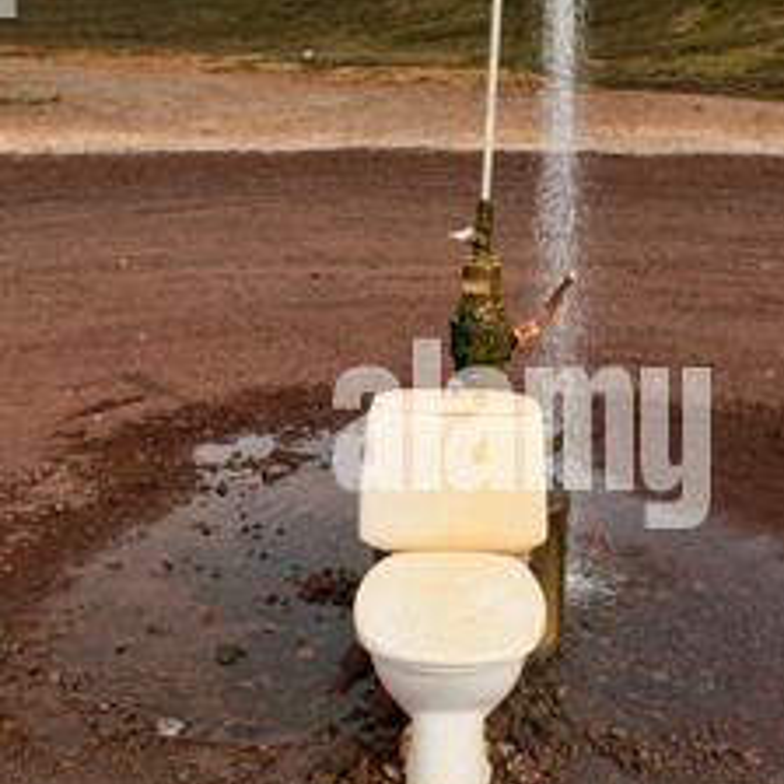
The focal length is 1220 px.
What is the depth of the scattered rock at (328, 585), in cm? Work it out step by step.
Edges: (300, 584), (356, 589)
Real size ≈ 25.0 cm
Size in the image = √((356 - 300)² + (589 - 584)²) = 56 px
Distance from the camera = focal length · real size / size in the image = 1220 · 25.0 / 56 = 544.6 cm
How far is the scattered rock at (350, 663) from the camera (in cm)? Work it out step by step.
Edges: (358, 642), (332, 693)
Real size ≈ 22.3 cm
Size in the image = √((358 - 332)² + (693 - 642)²) = 57 px
Distance from the camera = focal length · real size / size in the image = 1220 · 22.3 / 57 = 477.3 cm
